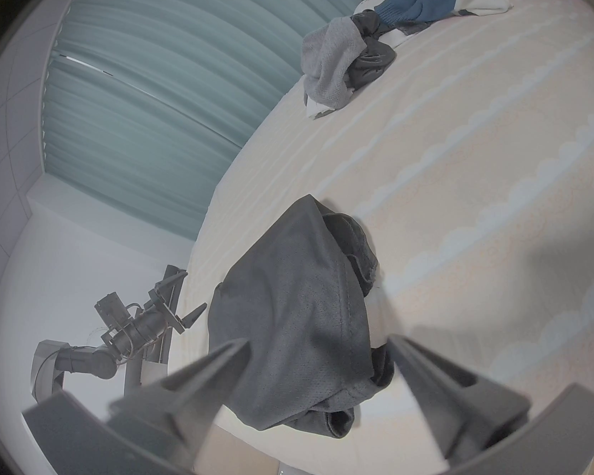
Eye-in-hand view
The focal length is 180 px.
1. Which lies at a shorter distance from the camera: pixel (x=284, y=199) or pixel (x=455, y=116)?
Pixel (x=455, y=116).
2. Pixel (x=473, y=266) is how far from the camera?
~7.8cm.
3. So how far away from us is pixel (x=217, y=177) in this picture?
~172.5cm.
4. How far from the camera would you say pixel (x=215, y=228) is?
~72.7cm.
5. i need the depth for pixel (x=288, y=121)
~54.7cm.
